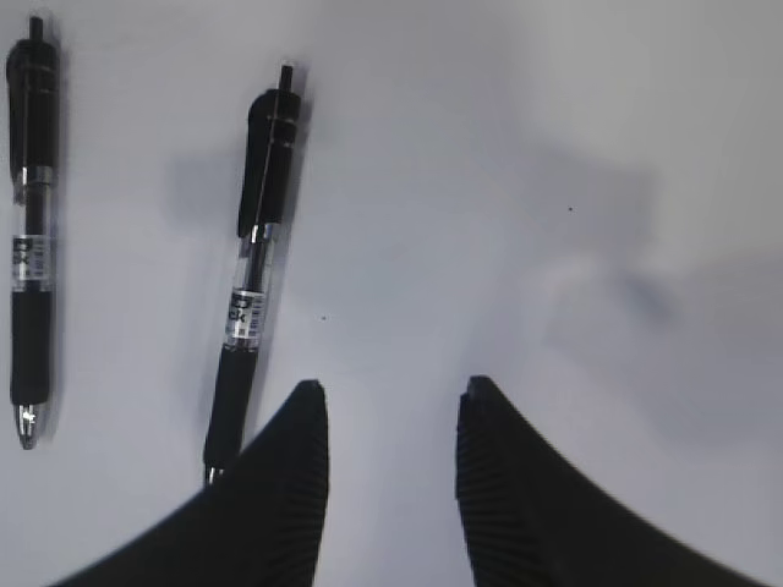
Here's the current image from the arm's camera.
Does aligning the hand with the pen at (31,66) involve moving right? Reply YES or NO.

NO.

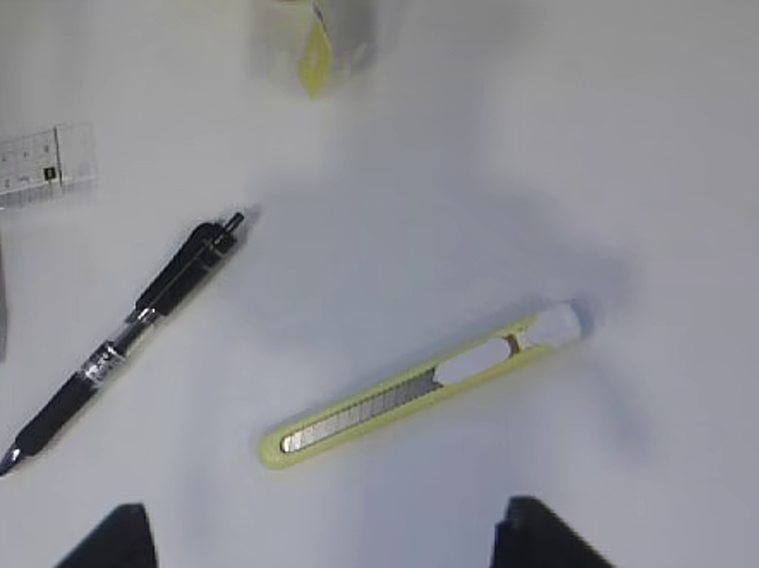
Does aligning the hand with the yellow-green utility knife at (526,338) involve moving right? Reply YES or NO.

YES.

